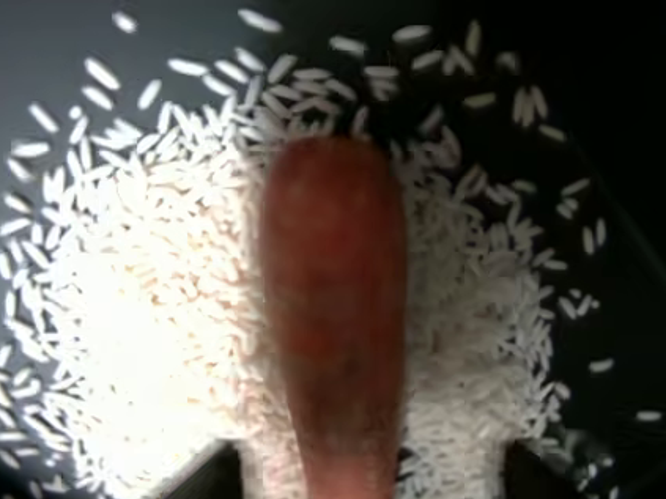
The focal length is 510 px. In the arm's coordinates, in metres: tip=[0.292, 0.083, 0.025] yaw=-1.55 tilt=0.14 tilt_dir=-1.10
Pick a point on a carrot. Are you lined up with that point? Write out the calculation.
Carrot: at (334, 222)
Spot straight below the gripper: (356, 434)
Error right in the image ≈ -0.004 m
Error up in the image ≈ 0.046 m
Image right, in the arm's axes = (cos(yaw), sin(yaw)) = (cos(-1.55), sin(-1.55)) = (0.021, -1.000)
Image up, in the arm's axes = (-sin(yaw), cos(yaw)) = (1.000, 0.021)
Move = error right × image right + error up × image up = -0.004 × (0.021, -1.000) + 0.046 × (1.000, 0.021) = (0.046, 0.005) m
New position = tip + move = (0.292, 0.083) + (0.046, 0.005) = (0.338, 0.088) m
Length of the move = √(0.046² + 0.005²) = 0.046 m
Lined up (within 0.02 m)? 0.046 ≥ 0.02, so no
